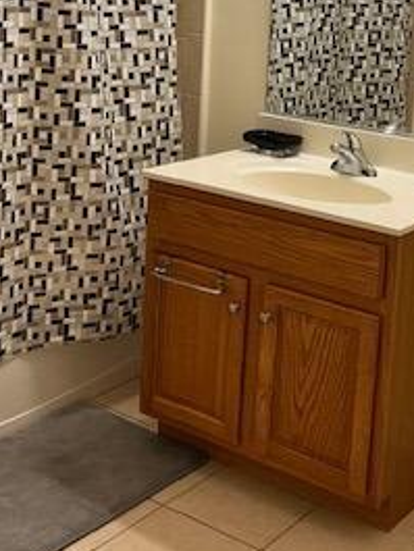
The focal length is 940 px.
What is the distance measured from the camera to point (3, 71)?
7.90 feet

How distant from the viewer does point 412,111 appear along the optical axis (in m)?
2.48

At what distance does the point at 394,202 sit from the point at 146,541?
3.28ft

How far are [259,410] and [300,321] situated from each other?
0.92 ft

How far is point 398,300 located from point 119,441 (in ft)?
3.32

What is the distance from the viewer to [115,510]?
244cm

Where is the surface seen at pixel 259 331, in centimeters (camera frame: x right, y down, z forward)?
(13, 14, 235)

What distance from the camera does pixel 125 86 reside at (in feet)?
8.84

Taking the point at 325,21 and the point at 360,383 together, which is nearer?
the point at 360,383

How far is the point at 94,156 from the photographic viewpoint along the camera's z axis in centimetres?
262

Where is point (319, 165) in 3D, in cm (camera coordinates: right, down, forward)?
(32, -31, 263)

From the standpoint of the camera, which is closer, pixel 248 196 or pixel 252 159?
pixel 248 196

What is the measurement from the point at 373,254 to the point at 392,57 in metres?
0.70

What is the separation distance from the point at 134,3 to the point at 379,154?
83 centimetres

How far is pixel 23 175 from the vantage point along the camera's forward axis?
2556 millimetres

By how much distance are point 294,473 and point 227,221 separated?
2.12 feet

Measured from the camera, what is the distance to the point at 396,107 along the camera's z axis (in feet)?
8.27

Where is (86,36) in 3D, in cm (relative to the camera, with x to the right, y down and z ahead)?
(-33, -64, 250)

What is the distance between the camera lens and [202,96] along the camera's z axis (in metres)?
2.93

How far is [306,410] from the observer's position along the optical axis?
2.33m

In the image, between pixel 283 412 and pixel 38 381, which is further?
pixel 38 381
